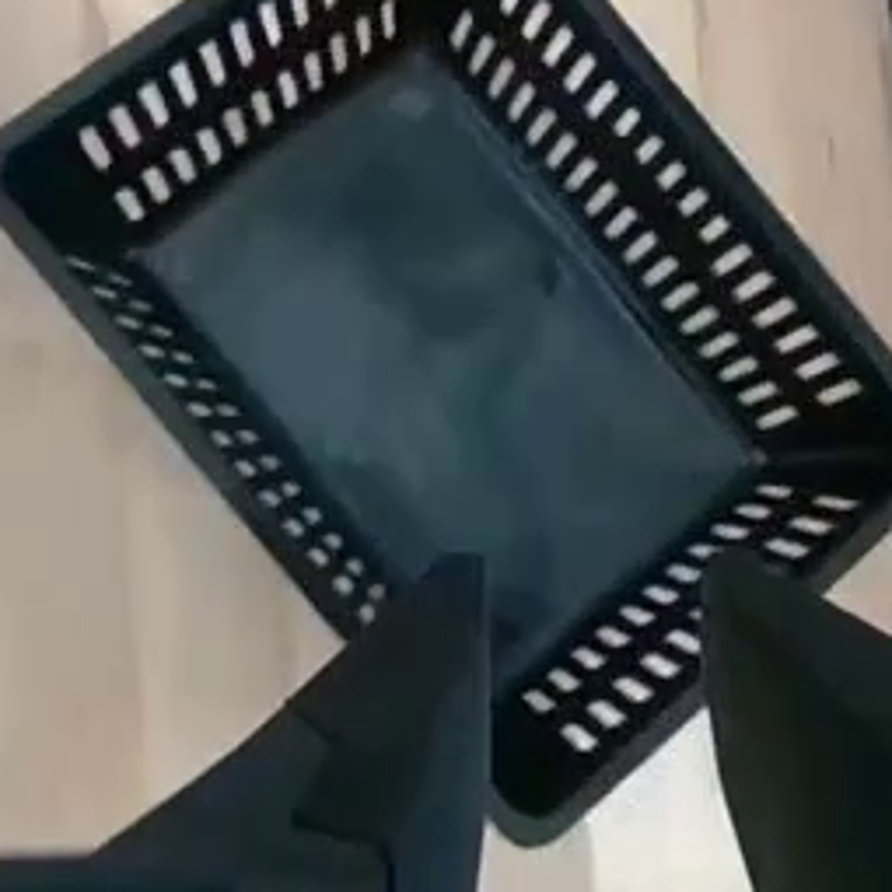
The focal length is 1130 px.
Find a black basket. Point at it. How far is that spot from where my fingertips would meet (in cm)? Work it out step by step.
Where the fingertips would meet: pixel (607, 626), depth ~ 10.9 cm
Black basket: pixel (404, 236), depth ~ 25.5 cm
Forward = object depth - fingertip depth = 25.5 - 10.9 = 14.6 cm
Right of the fingertips ~ -3.2 cm
Down from the fingertips ~ -6.4 cm
Distance = sqrt(forward**2 + right**2 + down**2) = sqrt(14.6**2 + (-3.2)**2 + (-6.4)**2) = 16.3 cm
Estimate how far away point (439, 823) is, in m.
0.07
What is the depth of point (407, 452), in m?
0.25
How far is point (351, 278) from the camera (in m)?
0.25
